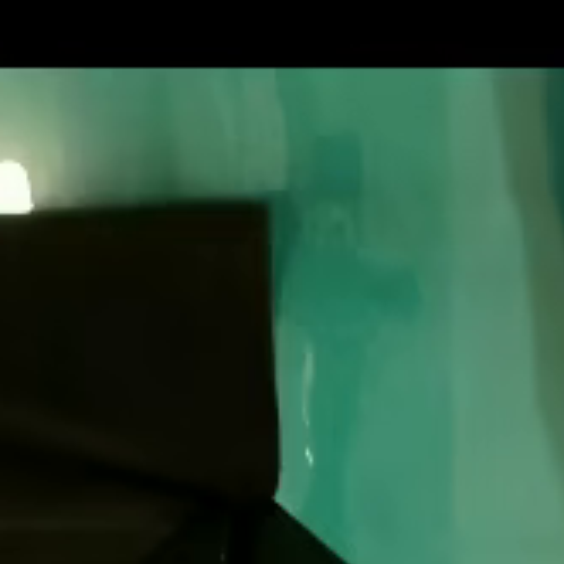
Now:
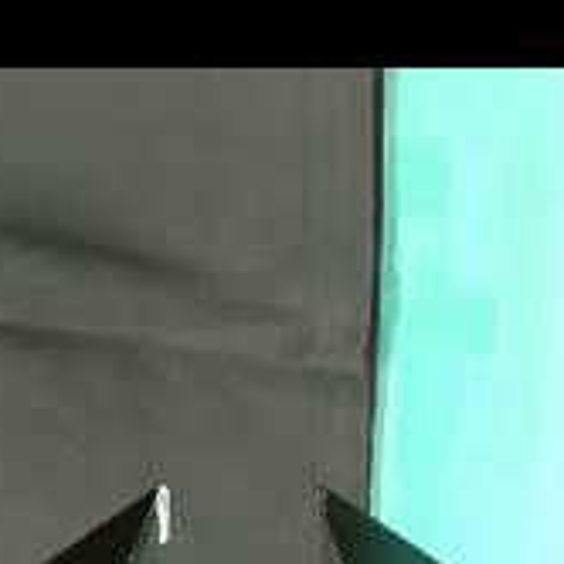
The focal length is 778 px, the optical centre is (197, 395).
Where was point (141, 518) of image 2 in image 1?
on the gripper
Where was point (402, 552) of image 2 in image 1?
on the gripper
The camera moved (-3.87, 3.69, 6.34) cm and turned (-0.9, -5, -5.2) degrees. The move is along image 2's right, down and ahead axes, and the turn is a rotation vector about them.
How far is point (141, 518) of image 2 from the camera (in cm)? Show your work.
Match in image 1: it moves with the camera, so can't triangulate
Depth by eye ≈ 14.9 cm
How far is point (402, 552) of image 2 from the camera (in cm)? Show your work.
Match in image 1: it moves with the camera, so can't triangulate
Depth by eye ≈ 13.1 cm
